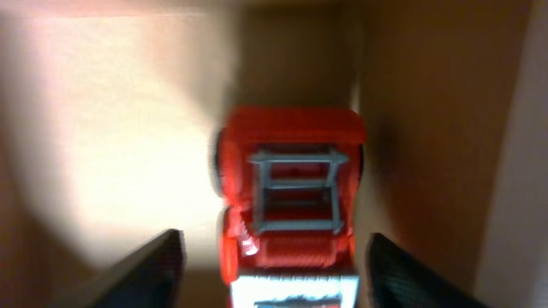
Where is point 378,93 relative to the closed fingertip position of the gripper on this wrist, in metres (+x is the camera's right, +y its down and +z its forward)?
(0.046, -0.060, 0.023)

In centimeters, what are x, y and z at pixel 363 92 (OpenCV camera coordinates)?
(4.4, -2.9, 13.2)

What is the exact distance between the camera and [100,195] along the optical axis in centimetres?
15.1

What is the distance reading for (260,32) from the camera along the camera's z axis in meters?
0.129

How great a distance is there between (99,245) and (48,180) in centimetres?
4.6

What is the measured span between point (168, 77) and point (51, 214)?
10.3 centimetres

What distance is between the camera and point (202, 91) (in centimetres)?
13.7

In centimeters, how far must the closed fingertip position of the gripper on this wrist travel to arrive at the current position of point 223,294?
9.5

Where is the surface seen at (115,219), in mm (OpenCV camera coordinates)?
(-88, 37, 155)

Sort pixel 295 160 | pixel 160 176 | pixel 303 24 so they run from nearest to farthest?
pixel 295 160 → pixel 303 24 → pixel 160 176

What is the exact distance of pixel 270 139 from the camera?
8.9cm

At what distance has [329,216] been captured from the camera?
0.093m

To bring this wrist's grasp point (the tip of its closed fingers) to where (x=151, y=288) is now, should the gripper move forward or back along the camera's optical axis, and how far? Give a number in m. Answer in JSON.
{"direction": "back", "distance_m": 0.019}

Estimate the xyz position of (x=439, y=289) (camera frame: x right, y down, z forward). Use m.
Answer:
(0.036, 0.029, 0.058)

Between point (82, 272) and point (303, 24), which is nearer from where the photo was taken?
point (303, 24)

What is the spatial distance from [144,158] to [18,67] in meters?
0.073

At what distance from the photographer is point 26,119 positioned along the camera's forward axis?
140 millimetres

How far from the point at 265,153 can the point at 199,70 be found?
71 millimetres

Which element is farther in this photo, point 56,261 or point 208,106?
point 56,261

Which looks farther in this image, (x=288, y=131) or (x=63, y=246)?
(x=63, y=246)

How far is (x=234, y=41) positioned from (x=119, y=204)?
4.20 inches

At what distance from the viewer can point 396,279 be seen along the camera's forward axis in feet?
0.238

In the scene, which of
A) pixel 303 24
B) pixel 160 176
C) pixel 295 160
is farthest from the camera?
pixel 160 176

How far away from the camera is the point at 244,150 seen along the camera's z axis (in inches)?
3.48

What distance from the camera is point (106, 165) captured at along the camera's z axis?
14.6 cm

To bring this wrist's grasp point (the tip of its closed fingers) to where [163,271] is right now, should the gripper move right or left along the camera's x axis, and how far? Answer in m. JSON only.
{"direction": "left", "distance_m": 0.031}

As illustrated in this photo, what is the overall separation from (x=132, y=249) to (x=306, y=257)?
118 mm
